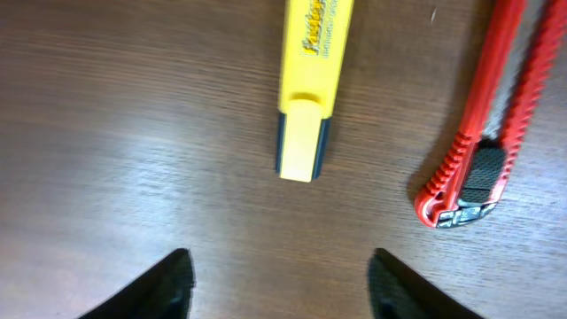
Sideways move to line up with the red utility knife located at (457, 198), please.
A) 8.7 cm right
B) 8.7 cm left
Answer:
A) 8.7 cm right
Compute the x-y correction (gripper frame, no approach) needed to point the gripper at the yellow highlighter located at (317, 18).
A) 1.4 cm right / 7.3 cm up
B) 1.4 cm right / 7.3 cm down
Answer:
A) 1.4 cm right / 7.3 cm up
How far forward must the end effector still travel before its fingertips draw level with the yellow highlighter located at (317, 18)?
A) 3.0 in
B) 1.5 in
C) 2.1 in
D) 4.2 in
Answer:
C) 2.1 in
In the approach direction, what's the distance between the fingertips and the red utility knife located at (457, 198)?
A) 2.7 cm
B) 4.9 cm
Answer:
B) 4.9 cm
